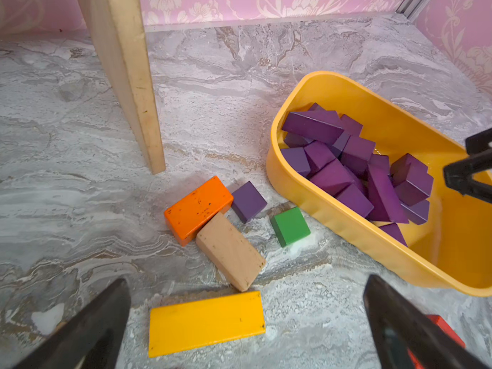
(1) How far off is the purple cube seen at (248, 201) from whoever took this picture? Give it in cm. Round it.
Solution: about 25cm
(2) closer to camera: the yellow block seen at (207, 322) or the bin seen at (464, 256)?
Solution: the yellow block
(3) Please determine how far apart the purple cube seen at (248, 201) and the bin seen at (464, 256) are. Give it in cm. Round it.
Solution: about 23cm
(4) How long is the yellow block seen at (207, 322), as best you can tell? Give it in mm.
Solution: about 89mm
